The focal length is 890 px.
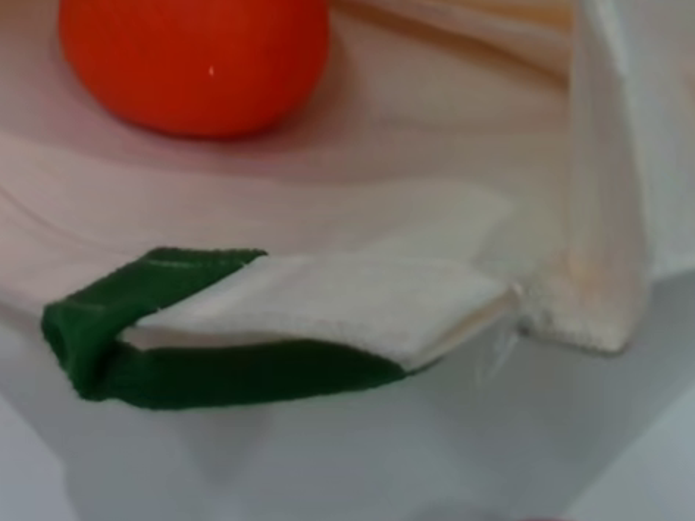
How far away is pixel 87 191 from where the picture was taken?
267 millimetres

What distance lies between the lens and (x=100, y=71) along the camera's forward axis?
27.5 cm

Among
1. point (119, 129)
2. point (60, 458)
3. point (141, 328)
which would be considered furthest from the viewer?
point (119, 129)

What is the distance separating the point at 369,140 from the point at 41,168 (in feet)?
0.356

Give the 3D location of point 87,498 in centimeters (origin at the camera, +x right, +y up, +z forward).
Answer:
(-5.9, -5.4, 20.7)

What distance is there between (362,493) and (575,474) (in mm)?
60

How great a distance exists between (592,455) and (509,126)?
13.7cm

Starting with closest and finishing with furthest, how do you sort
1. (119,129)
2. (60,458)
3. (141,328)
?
1. (141,328)
2. (60,458)
3. (119,129)

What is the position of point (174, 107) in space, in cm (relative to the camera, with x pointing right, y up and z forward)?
(-5.4, 4.7, 27.6)

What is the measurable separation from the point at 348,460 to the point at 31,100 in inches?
6.14

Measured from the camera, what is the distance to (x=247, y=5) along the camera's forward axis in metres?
0.265

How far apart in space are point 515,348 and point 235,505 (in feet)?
0.319

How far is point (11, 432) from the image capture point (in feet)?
0.702

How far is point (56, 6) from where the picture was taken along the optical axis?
1.061ft

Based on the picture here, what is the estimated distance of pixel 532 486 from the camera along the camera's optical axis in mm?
234

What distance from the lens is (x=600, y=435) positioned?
0.250m

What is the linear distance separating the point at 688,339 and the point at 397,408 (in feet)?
0.347

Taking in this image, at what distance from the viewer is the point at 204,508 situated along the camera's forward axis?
0.693ft

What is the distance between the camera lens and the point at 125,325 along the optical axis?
15.7 centimetres

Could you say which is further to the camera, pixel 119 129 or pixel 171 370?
pixel 119 129

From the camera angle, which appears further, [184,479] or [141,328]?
[184,479]

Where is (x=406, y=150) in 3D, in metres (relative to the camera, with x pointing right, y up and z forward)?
(0.021, 0.039, 0.312)

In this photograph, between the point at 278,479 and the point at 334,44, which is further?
the point at 334,44
